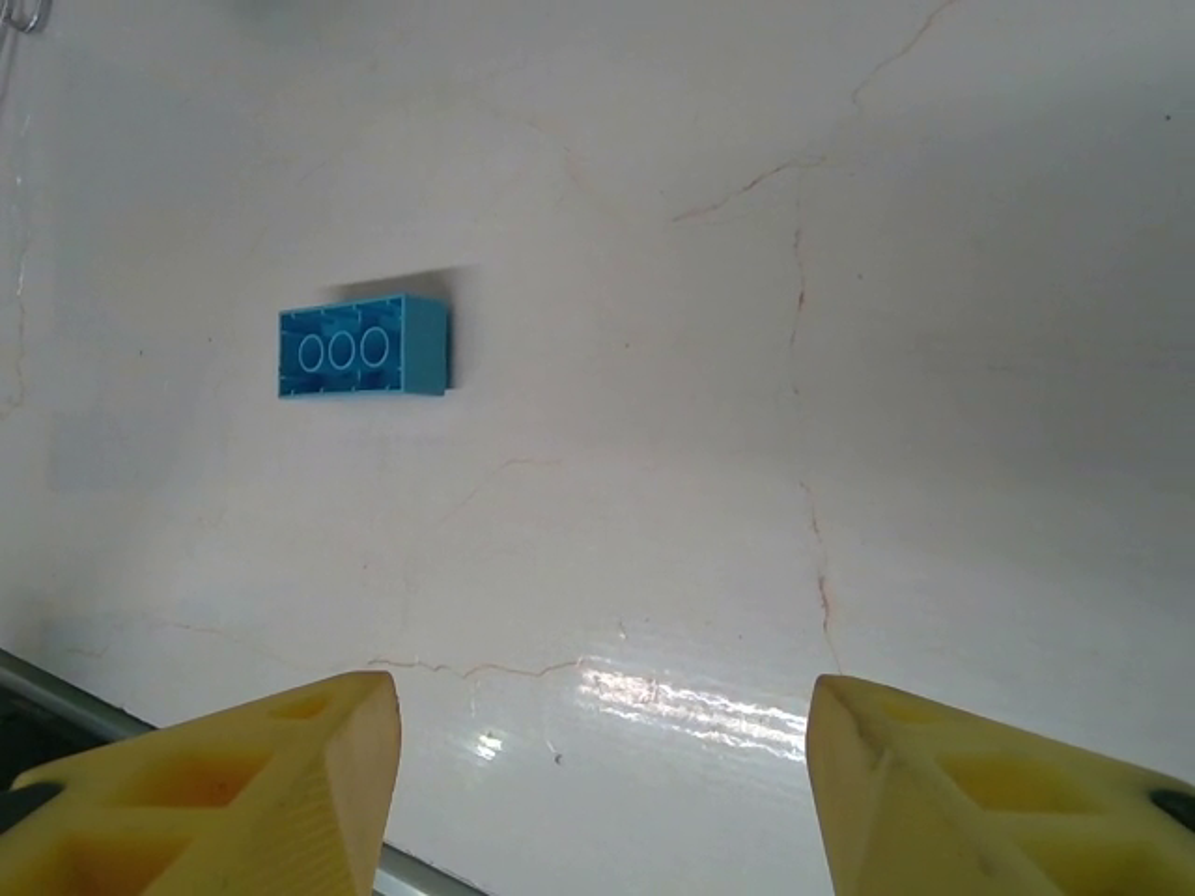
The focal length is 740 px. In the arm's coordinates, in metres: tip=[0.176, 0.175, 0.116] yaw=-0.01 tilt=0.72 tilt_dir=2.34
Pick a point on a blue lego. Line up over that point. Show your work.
Blue lego: pixel (365, 348)
Going straight down, the gripper lands at: (820, 591)
Error right in the image ≈ -0.142 m
Error up in the image ≈ 0.069 m
Image right, in the arm's axes = (cos(yaw), sin(yaw)) = (cos(-0.01), sin(-0.01)) = (1.000, -0.010)
Image up, in the arm's axes = (-sin(yaw), cos(yaw)) = (0.010, 1.000)
Move = error right × image right + error up × image up = -0.142 × (1.000, -0.010) + 0.069 × (0.010, 1.000) = (-0.141, 0.070) m
Goal = tip + move = (0.176, 0.175) + (-0.141, 0.070) = (0.035, 0.245) m
Length of the move = √((-0.141)² + 0.070²) = 0.157 m
Lined up to begin with (within 0.02 m)? 0.157 ≥ 0.02, so no
